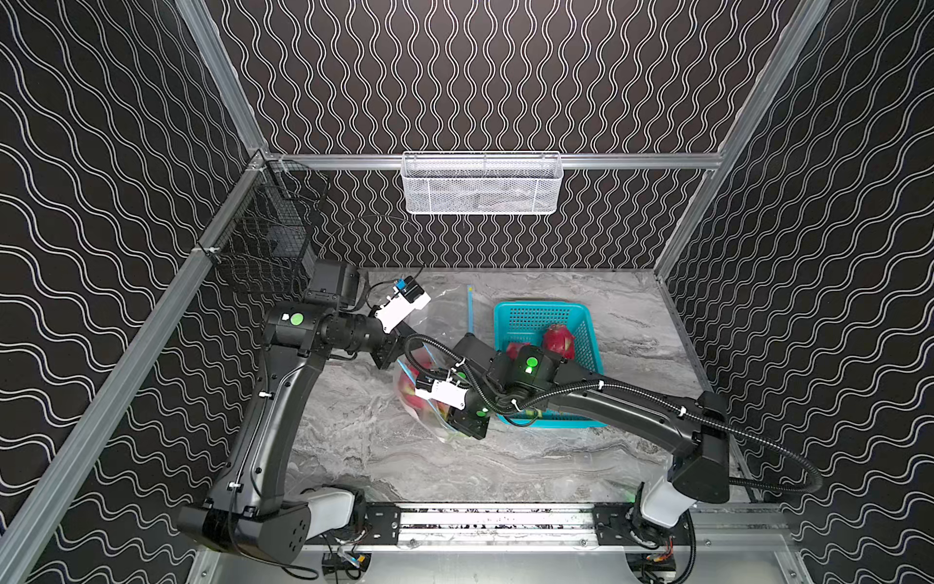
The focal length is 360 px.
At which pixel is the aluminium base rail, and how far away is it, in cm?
(452, 527), 77.1 cm
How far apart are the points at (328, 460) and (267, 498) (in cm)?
48.7
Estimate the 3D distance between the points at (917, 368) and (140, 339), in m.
1.181
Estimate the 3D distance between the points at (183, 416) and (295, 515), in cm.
43.3
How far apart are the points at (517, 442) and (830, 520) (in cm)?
58.6
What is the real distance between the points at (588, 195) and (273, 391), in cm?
95.3
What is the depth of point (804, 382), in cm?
70.4
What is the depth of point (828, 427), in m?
0.654
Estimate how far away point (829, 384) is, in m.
0.661
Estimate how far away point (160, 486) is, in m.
0.644
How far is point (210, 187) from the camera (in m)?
0.772
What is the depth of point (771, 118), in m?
0.820
